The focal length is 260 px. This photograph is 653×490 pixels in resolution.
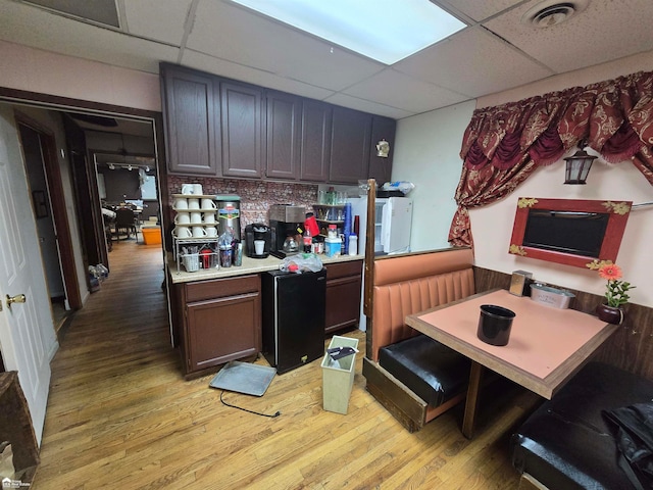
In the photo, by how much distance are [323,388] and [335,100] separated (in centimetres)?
246

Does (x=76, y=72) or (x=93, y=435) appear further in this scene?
(x=76, y=72)

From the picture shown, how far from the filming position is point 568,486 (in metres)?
1.02

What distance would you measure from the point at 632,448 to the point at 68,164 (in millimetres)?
5305

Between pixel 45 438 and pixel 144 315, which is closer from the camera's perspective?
pixel 45 438

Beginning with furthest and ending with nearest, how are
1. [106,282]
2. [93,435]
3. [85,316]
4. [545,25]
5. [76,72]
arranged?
[106,282] → [85,316] → [76,72] → [93,435] → [545,25]

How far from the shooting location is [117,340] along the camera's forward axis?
254 cm

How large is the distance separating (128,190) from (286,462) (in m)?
11.5

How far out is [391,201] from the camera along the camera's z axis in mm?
2701

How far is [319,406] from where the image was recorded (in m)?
1.84

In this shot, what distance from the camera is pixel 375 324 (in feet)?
6.06

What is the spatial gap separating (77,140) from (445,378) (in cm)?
512

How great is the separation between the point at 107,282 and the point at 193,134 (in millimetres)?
3421

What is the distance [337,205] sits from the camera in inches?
111

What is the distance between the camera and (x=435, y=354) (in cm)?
176

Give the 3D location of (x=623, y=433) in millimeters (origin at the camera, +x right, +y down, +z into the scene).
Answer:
(1219, 772, 1084)

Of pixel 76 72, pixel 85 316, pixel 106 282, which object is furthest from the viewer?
pixel 106 282

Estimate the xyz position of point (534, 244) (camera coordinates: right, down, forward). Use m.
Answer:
(1.61, 0.00, 2.05)

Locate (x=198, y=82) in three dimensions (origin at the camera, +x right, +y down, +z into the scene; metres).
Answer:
(-0.97, -1.23, 1.99)

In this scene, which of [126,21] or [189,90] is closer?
[126,21]

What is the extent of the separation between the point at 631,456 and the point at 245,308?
2.13 m

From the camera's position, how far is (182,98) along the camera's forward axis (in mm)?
1962

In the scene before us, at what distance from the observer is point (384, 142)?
3.01 m
